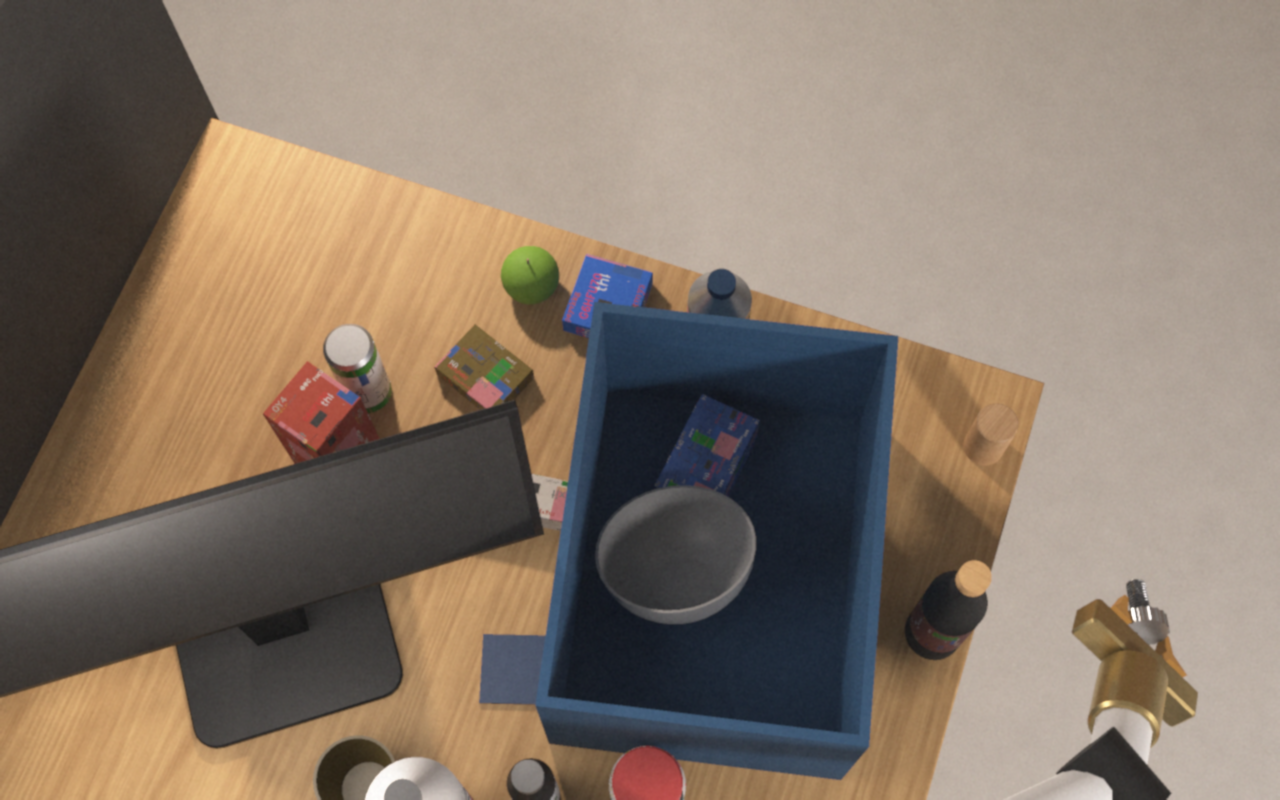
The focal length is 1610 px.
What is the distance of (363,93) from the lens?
2.82 m

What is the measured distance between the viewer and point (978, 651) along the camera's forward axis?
8.100 ft

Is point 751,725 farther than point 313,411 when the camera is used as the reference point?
No

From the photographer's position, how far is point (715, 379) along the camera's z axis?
67.34 inches

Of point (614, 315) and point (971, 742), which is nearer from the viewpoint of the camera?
point (614, 315)

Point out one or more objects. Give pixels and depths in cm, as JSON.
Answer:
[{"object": "bolt", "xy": [1144, 615], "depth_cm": 157.8}, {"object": "box", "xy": [604, 288], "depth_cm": 179.8}]

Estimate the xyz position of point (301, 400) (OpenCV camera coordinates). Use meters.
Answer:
(-0.329, 0.000, 1.565)

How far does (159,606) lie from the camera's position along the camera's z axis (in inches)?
56.27

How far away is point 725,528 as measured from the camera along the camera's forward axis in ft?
5.40

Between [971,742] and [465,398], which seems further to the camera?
[971,742]

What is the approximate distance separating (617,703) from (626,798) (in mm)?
160

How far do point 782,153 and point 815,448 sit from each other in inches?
44.41

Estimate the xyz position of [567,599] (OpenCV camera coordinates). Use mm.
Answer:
(-70, 192, 1552)

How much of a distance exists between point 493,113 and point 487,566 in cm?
128.9

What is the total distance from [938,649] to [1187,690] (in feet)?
0.79

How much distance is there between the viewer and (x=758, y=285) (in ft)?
8.82

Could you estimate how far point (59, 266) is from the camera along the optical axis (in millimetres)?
1676

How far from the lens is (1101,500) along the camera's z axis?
2554mm
